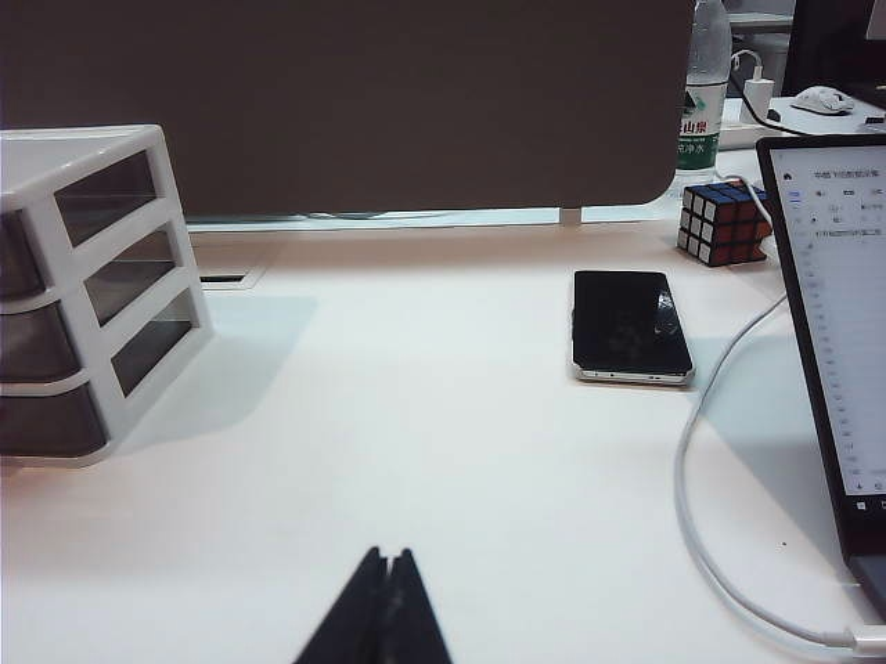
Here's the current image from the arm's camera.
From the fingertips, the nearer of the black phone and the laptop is the laptop.
